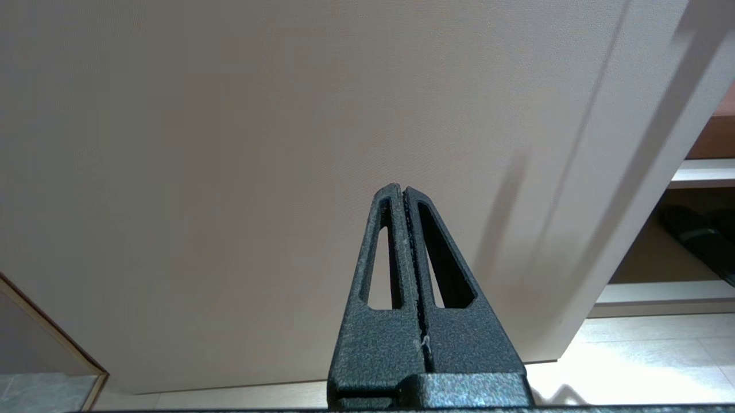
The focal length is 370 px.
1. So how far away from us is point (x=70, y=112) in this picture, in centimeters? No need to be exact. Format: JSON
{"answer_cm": 40}
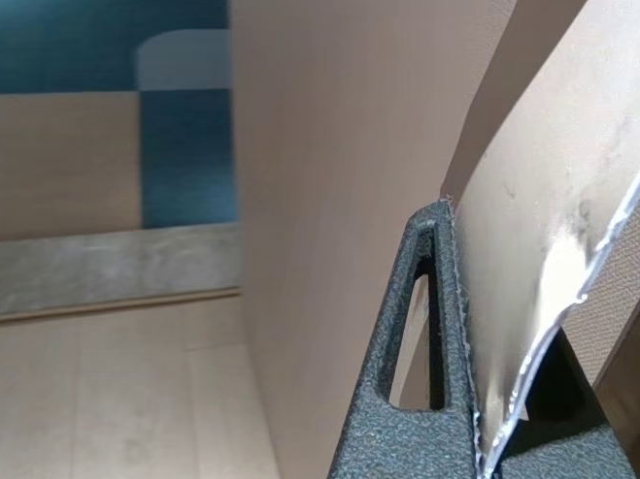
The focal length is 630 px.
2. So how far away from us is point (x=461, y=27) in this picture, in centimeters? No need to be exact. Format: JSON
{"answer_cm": 26}
